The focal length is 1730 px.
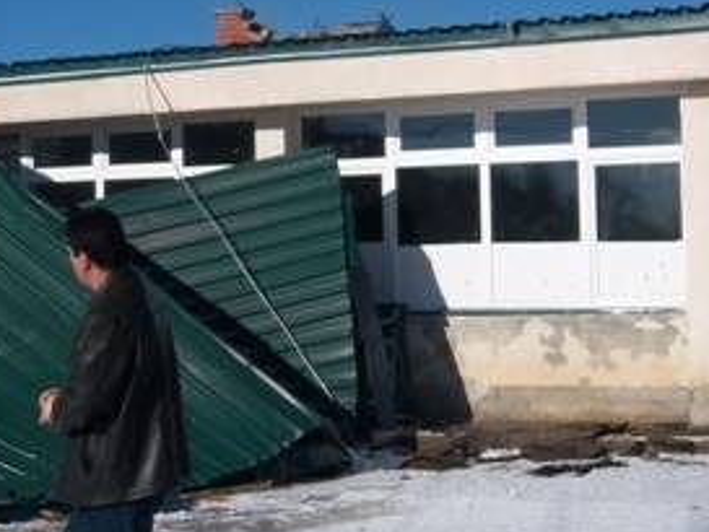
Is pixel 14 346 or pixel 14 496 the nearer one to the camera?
pixel 14 496

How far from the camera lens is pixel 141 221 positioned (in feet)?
47.5

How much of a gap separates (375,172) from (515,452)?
343cm

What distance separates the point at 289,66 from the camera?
15.6m

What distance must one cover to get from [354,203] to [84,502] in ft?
33.7

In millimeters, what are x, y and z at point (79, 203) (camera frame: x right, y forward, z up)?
(-2622, 16361, 590)

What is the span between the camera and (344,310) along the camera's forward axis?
14.0 m

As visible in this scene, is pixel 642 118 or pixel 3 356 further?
pixel 642 118

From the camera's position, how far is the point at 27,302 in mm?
12302

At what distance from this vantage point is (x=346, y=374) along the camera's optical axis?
1372 cm

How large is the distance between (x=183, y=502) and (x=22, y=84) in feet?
23.2

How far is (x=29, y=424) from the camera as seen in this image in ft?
36.8

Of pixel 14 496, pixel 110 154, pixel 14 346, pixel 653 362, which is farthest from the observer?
pixel 110 154

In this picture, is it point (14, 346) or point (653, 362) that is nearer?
point (14, 346)

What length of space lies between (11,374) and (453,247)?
5000mm

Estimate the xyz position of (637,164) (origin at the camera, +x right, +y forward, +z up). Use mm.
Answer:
(2387, 14735, 860)

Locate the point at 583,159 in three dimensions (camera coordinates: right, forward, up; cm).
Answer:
(195, 1489, 91)

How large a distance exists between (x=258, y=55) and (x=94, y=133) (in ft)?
7.58

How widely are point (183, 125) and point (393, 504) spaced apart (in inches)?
254

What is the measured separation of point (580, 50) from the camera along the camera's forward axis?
14454 mm

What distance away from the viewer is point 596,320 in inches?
579

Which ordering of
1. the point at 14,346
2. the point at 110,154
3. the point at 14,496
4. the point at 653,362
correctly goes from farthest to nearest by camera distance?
1. the point at 110,154
2. the point at 653,362
3. the point at 14,346
4. the point at 14,496

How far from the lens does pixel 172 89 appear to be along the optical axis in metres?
16.2
